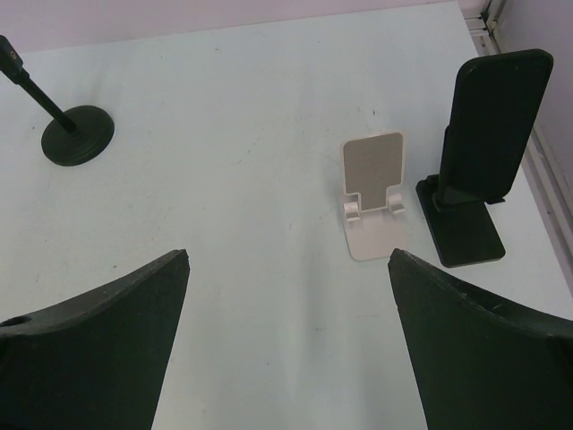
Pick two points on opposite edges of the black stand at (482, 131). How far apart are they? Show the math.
True span: about 21.8 cm
Opposite edges: (448, 267), (503, 54)
Span in the image = sqrt((503 - 448)^2 + (267 - 54)^2) = 220 px
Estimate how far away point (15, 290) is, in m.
0.443
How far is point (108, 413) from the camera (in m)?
0.087
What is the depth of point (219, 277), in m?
0.420
